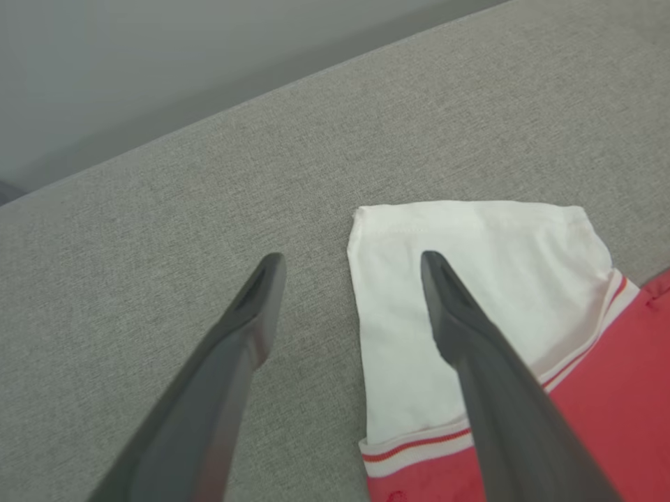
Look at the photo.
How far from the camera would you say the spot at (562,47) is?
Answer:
21.7 cm
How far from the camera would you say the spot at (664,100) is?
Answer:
20.4 cm
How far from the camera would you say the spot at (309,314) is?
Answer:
17.4 cm
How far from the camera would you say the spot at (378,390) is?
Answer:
16.5 cm
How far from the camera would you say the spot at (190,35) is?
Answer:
33.9 cm
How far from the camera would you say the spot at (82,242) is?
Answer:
19.1 cm
